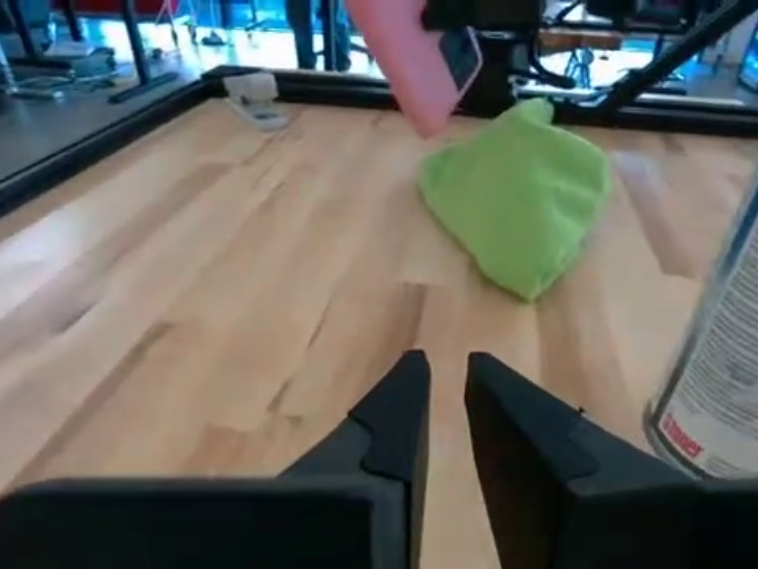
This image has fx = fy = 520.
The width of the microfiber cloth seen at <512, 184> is 12 centimeters.
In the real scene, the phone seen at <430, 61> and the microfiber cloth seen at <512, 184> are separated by 10 centimeters, point to point.
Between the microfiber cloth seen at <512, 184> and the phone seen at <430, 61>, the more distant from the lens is the microfiber cloth.
